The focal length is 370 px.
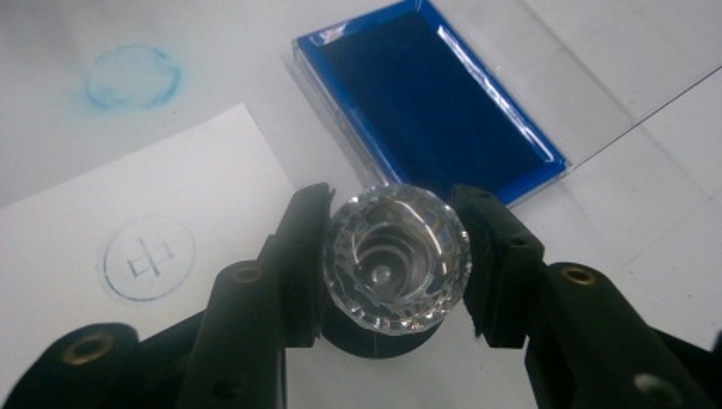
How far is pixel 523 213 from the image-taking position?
19.0cm

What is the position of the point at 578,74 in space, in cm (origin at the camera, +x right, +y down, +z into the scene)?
(13.7, -8.2, 23.1)

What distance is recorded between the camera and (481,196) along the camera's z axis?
0.313 feet

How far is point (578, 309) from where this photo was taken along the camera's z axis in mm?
61

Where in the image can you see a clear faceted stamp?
(395, 256)

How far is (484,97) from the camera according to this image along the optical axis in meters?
0.20

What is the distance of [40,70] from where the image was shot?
7.72 inches

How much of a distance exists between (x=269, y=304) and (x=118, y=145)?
166 mm

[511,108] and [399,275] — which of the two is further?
[511,108]

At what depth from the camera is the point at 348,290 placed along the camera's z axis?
3.34 inches

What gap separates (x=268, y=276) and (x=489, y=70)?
0.18 m

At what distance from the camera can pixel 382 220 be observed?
0.09 metres

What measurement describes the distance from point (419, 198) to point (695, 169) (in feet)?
0.71

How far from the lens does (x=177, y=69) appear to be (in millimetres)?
204

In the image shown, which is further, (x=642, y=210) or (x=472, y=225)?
(x=642, y=210)

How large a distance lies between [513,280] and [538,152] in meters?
0.13

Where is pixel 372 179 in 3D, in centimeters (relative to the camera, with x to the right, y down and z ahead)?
(0.6, -1.2, 18.8)

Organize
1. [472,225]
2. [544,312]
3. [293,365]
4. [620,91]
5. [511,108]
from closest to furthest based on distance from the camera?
[544,312]
[472,225]
[293,365]
[511,108]
[620,91]
